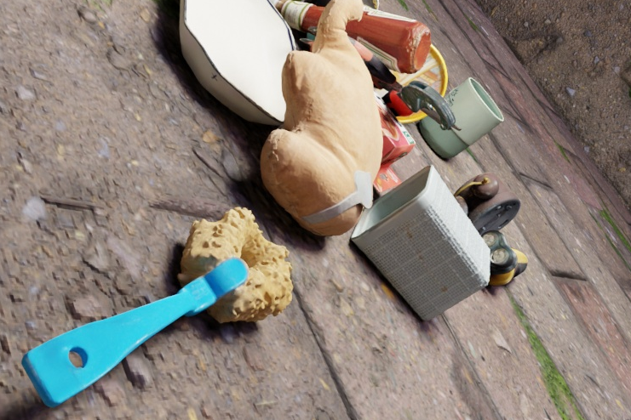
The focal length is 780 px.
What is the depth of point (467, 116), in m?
1.149
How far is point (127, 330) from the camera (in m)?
0.416
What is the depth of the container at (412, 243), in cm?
75.6
